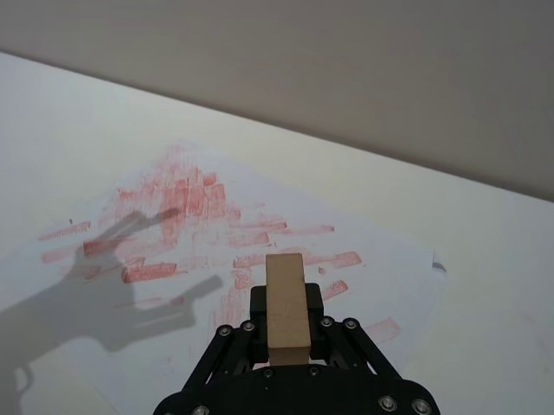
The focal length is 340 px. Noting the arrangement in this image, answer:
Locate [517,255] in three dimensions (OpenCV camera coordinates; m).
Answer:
(0.183, 0.036, 0.255)

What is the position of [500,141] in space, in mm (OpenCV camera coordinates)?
(187, -55, 280)

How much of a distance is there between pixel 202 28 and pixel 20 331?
1.045 feet

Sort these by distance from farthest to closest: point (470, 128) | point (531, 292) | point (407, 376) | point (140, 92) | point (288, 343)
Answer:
point (140, 92) → point (470, 128) → point (531, 292) → point (407, 376) → point (288, 343)

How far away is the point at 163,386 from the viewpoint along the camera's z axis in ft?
0.673

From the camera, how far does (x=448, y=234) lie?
0.274 metres

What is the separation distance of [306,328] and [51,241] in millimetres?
254

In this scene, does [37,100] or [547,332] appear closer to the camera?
[547,332]

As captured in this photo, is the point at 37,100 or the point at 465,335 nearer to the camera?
the point at 465,335

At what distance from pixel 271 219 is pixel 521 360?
0.645 feet

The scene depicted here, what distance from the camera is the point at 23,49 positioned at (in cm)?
55.4

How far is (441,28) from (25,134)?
1.477 ft

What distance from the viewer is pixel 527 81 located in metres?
0.242

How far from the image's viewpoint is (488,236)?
269 millimetres

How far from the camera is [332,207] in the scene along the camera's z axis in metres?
0.301

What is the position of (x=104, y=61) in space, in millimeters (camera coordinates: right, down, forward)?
(-238, -204, 472)

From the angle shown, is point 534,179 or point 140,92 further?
point 140,92

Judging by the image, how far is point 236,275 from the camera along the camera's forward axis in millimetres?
257

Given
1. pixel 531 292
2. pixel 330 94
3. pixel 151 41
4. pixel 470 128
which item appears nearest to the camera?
pixel 531 292

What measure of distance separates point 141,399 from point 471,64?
32.1cm

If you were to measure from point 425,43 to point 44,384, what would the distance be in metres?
0.354

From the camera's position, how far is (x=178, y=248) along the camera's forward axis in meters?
0.278

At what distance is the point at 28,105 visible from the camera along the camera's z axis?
447mm
